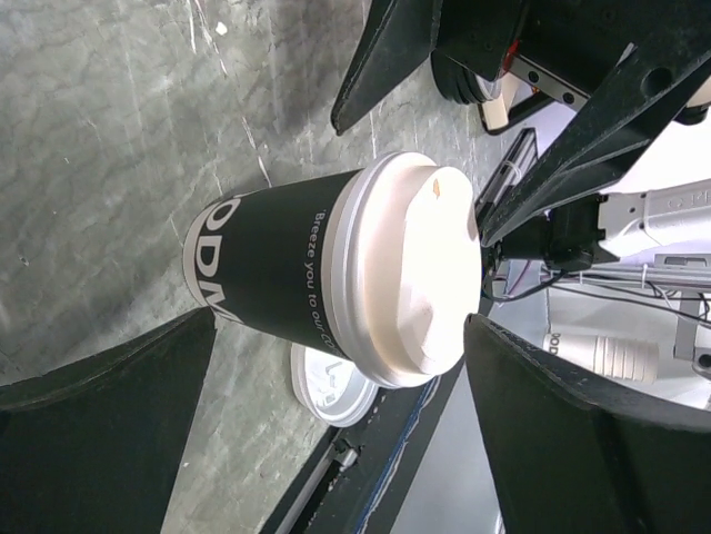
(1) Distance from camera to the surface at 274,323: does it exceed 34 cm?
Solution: no
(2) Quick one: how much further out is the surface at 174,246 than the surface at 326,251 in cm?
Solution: around 6.1 cm
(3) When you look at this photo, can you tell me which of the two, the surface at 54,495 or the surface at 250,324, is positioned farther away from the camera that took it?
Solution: the surface at 250,324
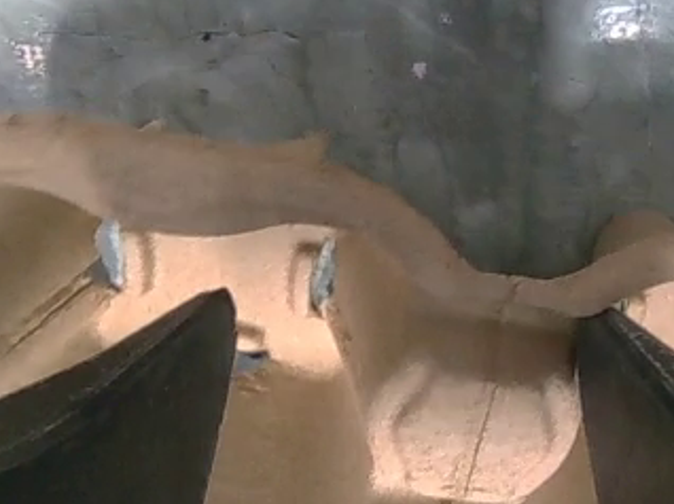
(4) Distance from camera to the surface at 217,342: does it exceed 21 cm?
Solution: no
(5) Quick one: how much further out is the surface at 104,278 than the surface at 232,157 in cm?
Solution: around 6.6 cm
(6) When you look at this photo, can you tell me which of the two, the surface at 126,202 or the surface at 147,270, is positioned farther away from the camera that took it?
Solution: the surface at 147,270
